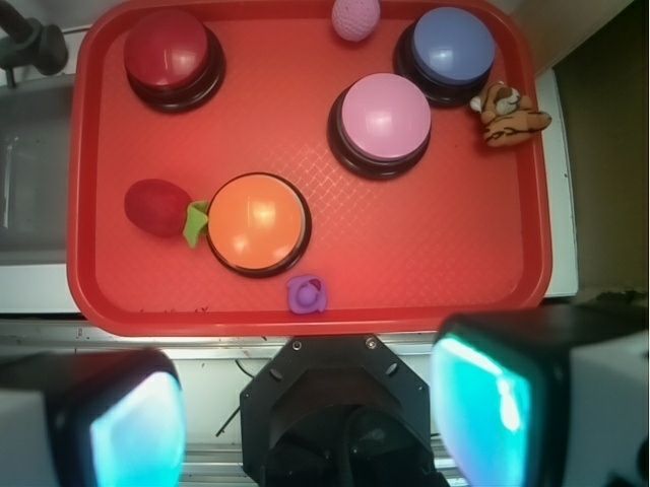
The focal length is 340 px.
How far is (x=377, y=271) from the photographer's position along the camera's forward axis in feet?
0.95

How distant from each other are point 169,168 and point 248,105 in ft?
0.29

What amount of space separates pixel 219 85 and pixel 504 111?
25.0 cm

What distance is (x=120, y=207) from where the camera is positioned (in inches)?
11.29

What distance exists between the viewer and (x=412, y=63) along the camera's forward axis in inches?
10.92

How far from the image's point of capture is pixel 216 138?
29.2 centimetres

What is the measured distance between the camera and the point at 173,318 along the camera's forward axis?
10.89 inches

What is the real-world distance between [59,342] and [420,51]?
39.7cm

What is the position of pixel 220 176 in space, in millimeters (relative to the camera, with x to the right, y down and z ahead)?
(-76, -63, 290)

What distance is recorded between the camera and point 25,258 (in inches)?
11.26

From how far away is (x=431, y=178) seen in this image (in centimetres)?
29.4

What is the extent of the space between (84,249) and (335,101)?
0.815 ft

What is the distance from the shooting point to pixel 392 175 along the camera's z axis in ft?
0.94

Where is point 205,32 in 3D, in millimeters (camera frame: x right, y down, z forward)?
(-86, -180, 269)
